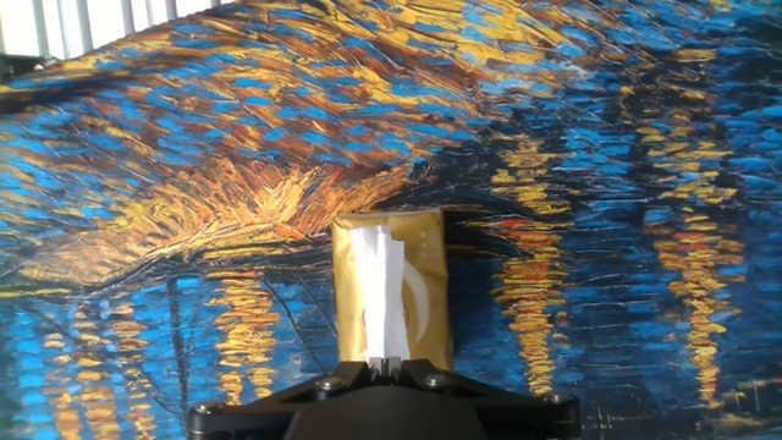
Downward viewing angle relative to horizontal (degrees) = 86
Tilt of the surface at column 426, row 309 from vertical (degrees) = 56
